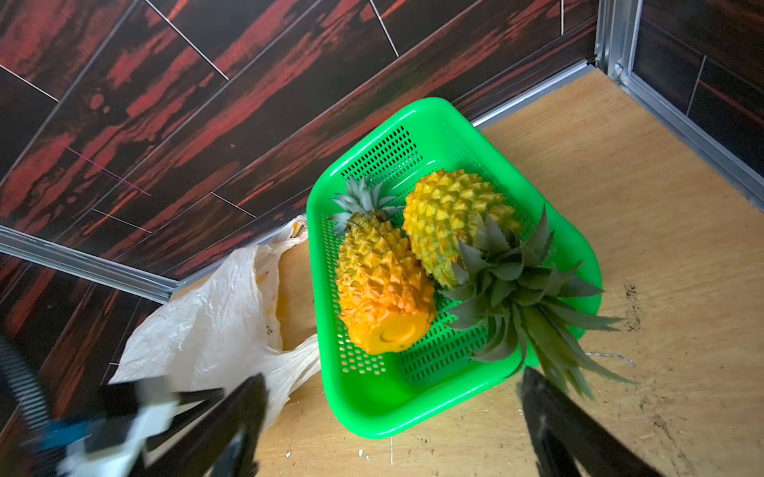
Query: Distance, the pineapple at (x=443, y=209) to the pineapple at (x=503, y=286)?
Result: Roughly 3.7 inches.
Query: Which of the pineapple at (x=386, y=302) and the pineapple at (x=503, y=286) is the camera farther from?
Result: I'd go with the pineapple at (x=386, y=302).
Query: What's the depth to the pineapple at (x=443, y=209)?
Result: Its depth is about 9.8 inches.
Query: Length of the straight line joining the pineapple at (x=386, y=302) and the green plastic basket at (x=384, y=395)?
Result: Approximately 4.0 inches.
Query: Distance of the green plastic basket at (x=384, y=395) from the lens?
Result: Roughly 11.2 inches.
